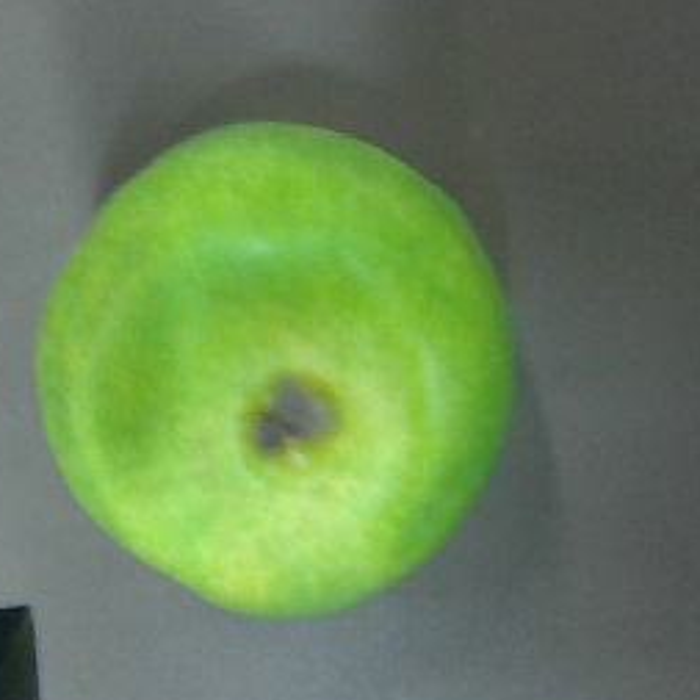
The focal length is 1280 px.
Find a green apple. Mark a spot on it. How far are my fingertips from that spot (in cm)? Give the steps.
Where the fingertips would meet: pixel (419, 631), depth ≈ 16.0 cm
Green apple: pixel (278, 358), depth ≈ 18.8 cm
Ahead = object depth - fingertip depth = 18.8 - 16.0 = 2.8 cm
Right of the fingertips ≈ -1.9 cm
Down from the fingertips ≈ -3.0 cm
Distance = √(ahead² + right² + down²) = √(2.8² + (-1.9)² + (-3.0)²) = 4.5 cm
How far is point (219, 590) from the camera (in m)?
0.20
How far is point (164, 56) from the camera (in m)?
0.25
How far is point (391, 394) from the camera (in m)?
0.19
